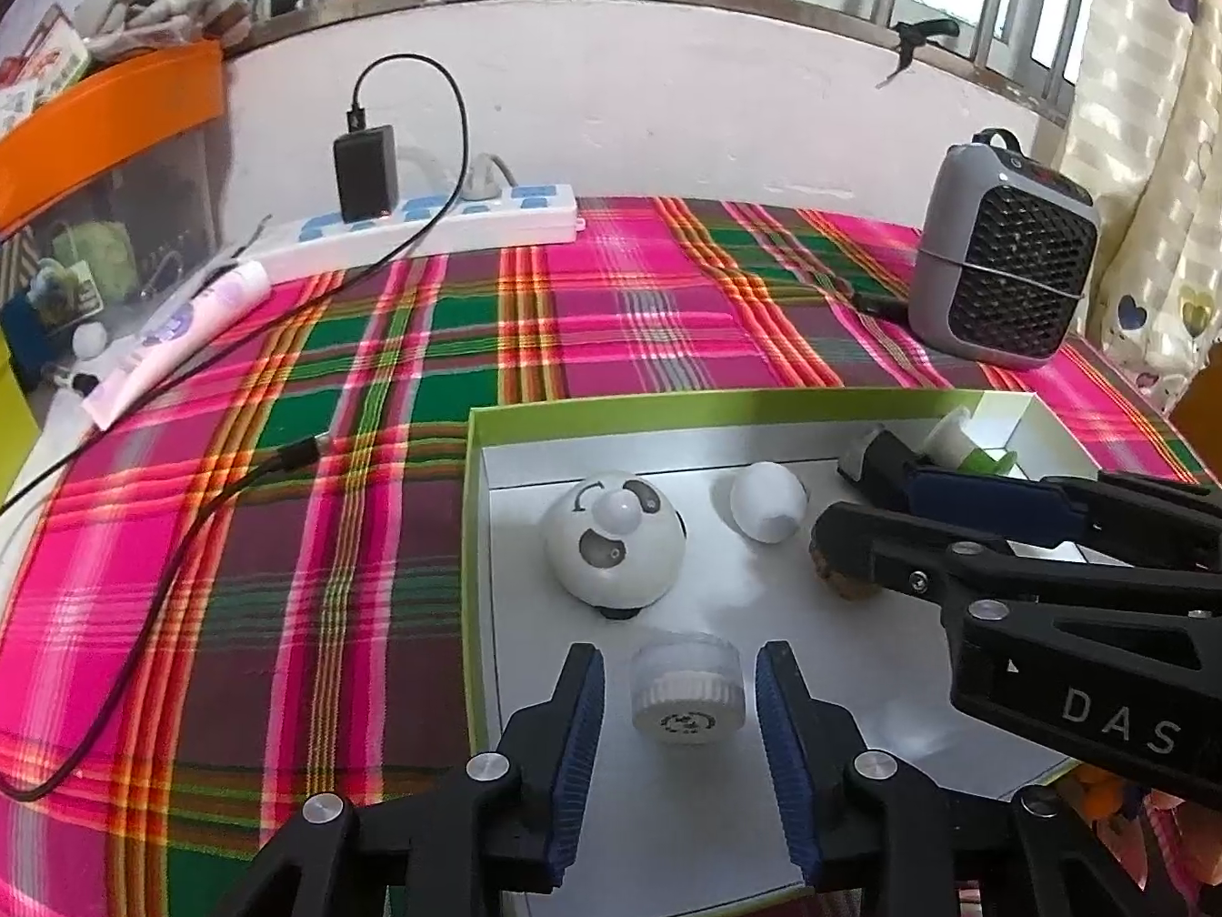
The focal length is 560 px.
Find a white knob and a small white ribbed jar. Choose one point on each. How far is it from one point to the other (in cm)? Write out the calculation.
White knob: pixel (766, 501), depth: about 17.2 cm
Small white ribbed jar: pixel (688, 689), depth: about 12.0 cm
Difference across the image: about 4.9 cm
Depth difference = 17.2 - 12.0 = 5.2 cm
Distance = sqrt(difference across the image^2 + depth difference^2) = sqrt(4.9^2 + 5.2^2) = 7.1 cm
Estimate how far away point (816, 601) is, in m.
0.172
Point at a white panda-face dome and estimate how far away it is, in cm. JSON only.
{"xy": [612, 537], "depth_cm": 15.4}
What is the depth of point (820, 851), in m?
0.064
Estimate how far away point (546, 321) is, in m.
0.270
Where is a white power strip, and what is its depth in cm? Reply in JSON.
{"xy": [482, 226], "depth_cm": 32.3}
